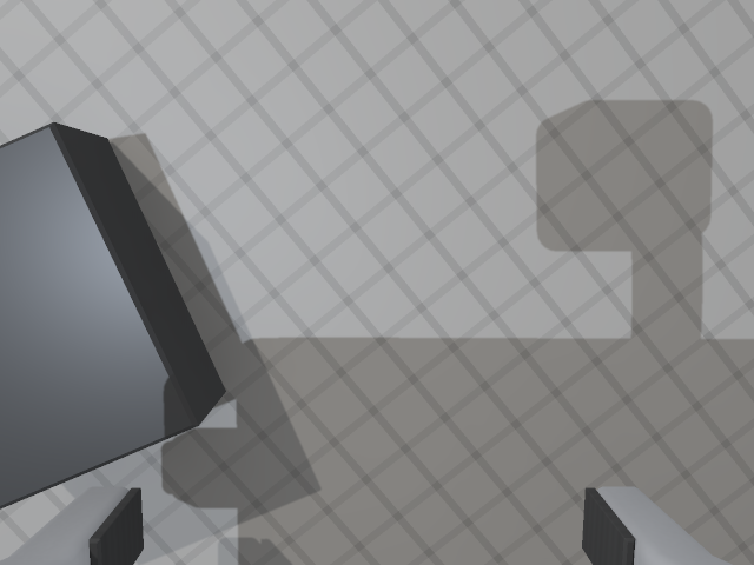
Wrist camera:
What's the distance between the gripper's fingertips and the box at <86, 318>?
6.5 centimetres.
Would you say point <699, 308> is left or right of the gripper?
Right.
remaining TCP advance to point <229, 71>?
2.4 centimetres.
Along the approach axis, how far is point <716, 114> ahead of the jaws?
2.4 centimetres.
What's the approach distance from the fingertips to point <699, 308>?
2.3 centimetres.
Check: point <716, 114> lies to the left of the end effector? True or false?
False.
